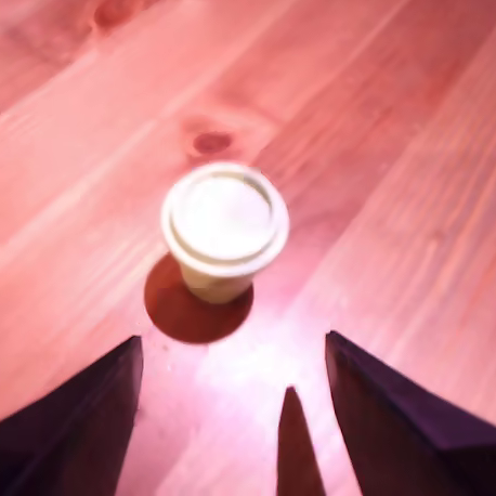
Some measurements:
The estimated width of the white coffee cup is 35 millimetres.
